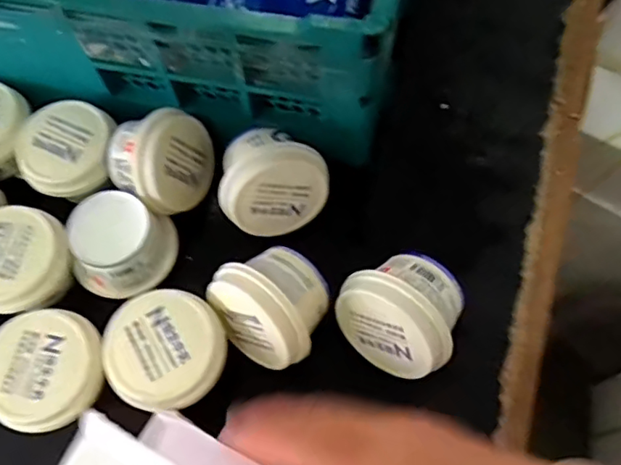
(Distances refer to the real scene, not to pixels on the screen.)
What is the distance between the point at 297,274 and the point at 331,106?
13.7 centimetres

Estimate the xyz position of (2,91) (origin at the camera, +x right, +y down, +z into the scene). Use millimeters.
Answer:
(-275, -126, 495)

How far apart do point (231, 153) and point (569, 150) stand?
12.46 inches

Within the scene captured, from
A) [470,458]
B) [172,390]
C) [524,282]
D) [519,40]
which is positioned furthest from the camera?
[519,40]

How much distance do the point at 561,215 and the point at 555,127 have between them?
0.266 feet

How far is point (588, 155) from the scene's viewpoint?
0.876m

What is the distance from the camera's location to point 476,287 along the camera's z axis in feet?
1.585

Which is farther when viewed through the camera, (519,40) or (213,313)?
(519,40)

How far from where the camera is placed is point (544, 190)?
20.25 inches

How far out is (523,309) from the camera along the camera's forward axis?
468mm

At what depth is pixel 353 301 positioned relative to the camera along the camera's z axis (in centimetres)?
40.9

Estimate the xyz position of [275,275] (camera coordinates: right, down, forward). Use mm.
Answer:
(-25, 30, 403)

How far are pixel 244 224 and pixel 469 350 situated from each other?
0.210 meters

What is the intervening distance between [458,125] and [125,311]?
1.096 ft

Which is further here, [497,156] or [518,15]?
[518,15]

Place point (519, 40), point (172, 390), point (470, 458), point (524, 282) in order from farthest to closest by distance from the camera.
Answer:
point (519, 40), point (524, 282), point (172, 390), point (470, 458)

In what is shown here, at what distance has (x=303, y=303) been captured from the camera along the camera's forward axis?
1.335ft

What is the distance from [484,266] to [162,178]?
0.273 metres

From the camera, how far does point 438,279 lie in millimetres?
410

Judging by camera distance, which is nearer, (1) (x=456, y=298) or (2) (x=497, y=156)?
(1) (x=456, y=298)

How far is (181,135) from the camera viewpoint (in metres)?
0.467

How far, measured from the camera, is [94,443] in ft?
1.195

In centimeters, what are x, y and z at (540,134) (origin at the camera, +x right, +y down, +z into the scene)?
(20.6, -8.8, 53.3)
